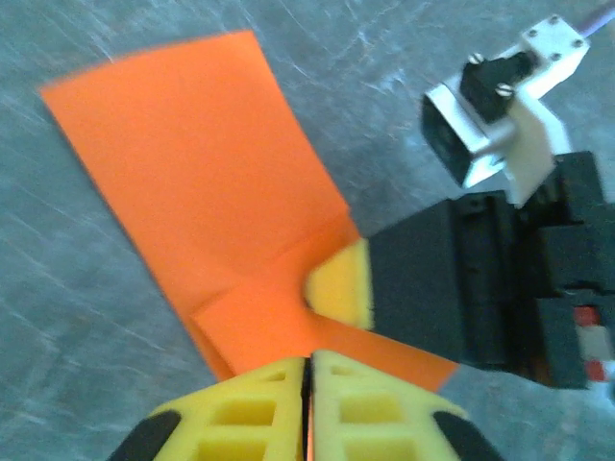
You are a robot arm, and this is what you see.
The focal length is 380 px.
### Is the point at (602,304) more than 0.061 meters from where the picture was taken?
Yes

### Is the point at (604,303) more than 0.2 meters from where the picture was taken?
No

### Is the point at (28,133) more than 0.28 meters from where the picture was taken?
No

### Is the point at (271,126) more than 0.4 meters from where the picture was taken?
No

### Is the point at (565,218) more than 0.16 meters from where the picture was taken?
No

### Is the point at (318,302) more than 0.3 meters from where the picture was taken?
No

